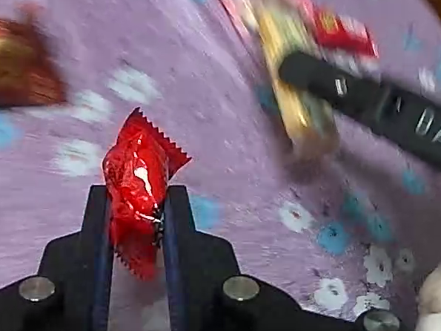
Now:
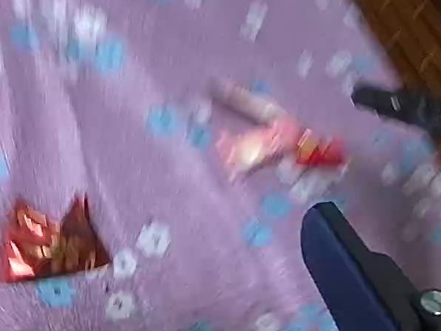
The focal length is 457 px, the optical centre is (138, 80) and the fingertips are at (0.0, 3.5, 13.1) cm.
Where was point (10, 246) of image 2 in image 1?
out of view
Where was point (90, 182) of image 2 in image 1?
[51, 10]
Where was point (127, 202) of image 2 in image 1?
[99, 40]
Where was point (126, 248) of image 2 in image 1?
[93, 89]
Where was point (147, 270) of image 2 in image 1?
[120, 118]
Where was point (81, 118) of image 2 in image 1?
out of view
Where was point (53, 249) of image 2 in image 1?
out of view
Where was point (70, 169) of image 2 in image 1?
out of view
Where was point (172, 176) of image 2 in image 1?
[160, 21]
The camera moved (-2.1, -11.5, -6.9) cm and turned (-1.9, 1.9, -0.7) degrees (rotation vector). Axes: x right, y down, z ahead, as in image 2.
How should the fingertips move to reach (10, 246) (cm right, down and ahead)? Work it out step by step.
In image 1: out of view, so can't triangulate
Estimated depth ~ 24.6 cm
Right of the camera ~ -7.5 cm
Down from the camera ~ 9.7 cm
From the fingertips = (right, down, depth) - fingertips = (-7.5, 9.7, 24.6) - (0.0, 3.5, 13.1) = (-7.5, 6.2, 11.5) cm
Between the fingers? no
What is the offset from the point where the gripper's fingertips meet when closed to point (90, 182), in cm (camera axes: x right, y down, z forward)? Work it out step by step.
In image 1: (51, 10)
Lens distortion: small
Corrected for the turn = (51, 10) rotated by (1.9, -1.9, 0.7) degrees = (36, -7)
Disparity in y = -7 - 182 = -189 px
Pixels from centre = -7 - 80 = -87 px
Depth = (focal length * move down - pixels from centre * move ahead) / disparity = (457 * (-11.5) - (-87) * (-6.9)) / (-189) = (-5255.5 - 600.3) / (-189) = -5855.8 / (-189) = 31.0 cm
Right of the camera ~ -3.4 cm
Down from the camera ~ 7.1 cm
From the fingertips = (right, down, depth) - fingertips = (-3.4, 7.1, 31.0) - (0.0, 3.5, 13.1) = (-3.4, 3.6, 17.9) cm
Between the fingers? no
